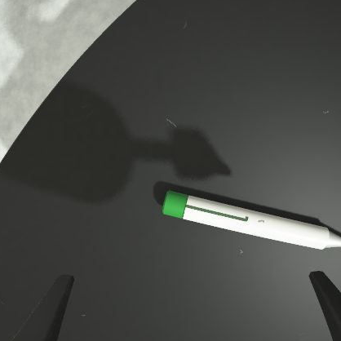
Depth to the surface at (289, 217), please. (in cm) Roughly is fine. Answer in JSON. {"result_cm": 18}
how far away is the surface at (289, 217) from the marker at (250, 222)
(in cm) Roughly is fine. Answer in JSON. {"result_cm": 3}
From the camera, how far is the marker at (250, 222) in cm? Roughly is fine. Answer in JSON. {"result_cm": 16}
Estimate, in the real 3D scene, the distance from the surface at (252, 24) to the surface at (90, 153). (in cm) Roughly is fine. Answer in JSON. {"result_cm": 14}
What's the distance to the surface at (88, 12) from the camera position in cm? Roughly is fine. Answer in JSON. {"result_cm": 82}
